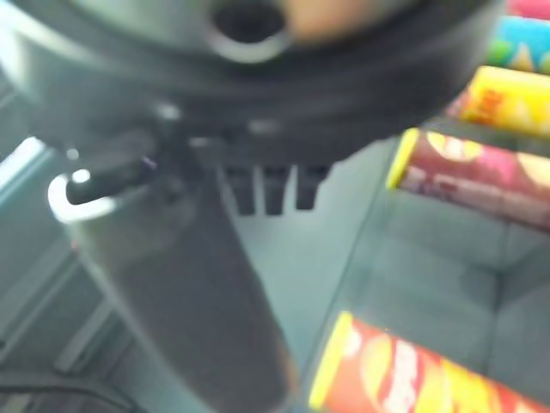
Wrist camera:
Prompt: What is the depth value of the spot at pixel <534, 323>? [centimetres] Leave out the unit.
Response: 30

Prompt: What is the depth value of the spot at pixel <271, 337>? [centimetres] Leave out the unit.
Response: 9

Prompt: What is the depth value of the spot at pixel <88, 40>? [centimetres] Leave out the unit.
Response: 4

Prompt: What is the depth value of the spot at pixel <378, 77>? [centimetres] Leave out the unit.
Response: 4

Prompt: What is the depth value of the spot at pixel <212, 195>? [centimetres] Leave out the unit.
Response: 6

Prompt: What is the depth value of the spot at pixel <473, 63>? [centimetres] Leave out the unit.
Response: 5

